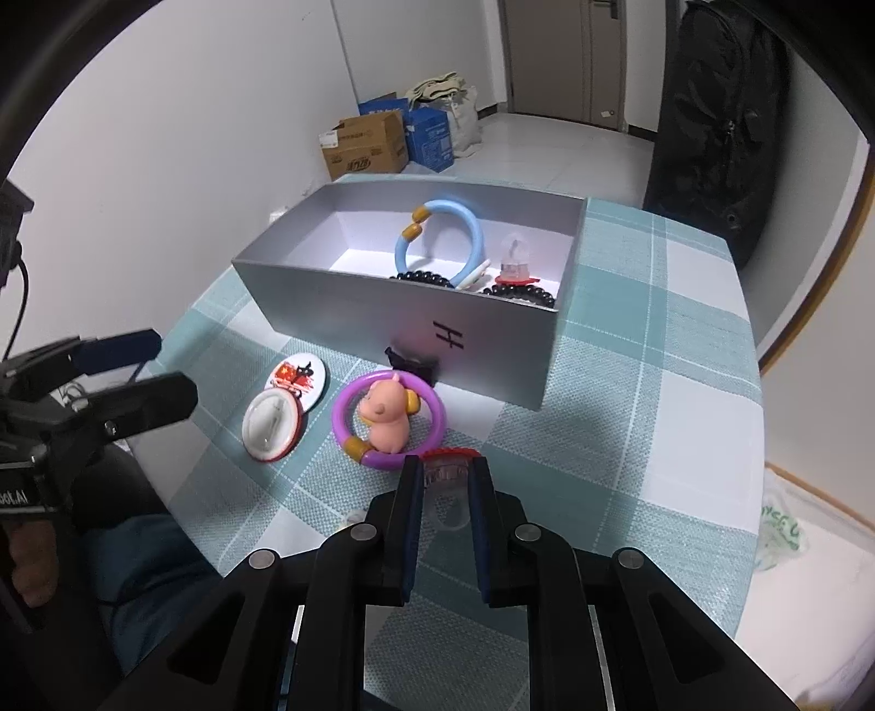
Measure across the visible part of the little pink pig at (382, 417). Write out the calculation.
Physical size ≈ 1.8 cm
Edge pixels: (367, 423), (406, 409)
Size in pixels = √((406 − 367)² + (423 − 409)²) = 41 px
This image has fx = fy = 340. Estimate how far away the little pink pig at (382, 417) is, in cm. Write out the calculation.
Depth = focal length × physical size / size in pixels = 340 × 1.8 / 41 = 14.9 cm
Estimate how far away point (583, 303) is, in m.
0.189
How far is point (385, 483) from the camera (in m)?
0.142
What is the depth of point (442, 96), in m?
1.039
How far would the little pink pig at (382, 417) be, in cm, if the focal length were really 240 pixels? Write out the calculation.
Depth = focal length × physical size / size in pixels = 240 × 1.8 / 41 = 10.5 cm
